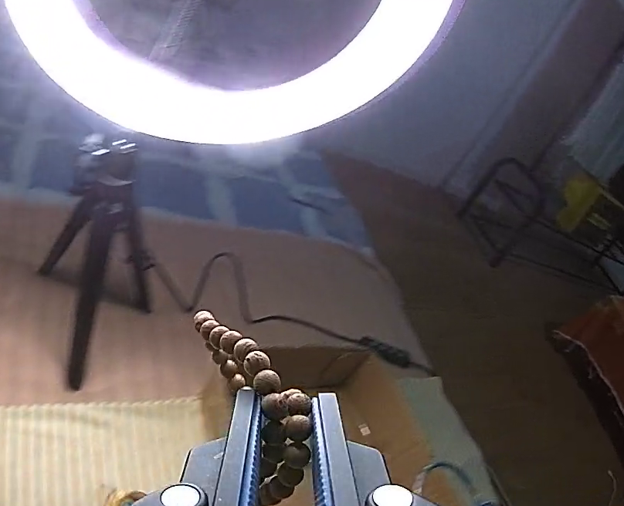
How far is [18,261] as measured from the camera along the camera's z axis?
0.412 m

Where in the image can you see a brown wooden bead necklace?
(273, 406)

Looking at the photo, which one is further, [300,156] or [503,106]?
[503,106]

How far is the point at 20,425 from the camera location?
29.3cm

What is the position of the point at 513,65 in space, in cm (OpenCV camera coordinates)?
(90.2, -84.0, 187.0)

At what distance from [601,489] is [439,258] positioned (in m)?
0.987

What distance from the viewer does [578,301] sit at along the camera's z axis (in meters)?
2.151

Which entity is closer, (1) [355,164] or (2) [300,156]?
(2) [300,156]

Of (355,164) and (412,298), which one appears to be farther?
(355,164)

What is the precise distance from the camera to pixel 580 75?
196.9 cm

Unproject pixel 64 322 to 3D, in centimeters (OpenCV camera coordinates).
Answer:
(-22.6, 6.2, 39.1)

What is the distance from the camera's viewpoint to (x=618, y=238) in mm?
2175

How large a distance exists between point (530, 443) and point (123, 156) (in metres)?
1.253

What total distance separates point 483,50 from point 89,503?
202.5 cm

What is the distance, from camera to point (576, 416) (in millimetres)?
1354

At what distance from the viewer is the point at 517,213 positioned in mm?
2467

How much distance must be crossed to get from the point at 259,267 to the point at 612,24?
7.461 feet

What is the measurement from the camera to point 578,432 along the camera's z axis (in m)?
1.293
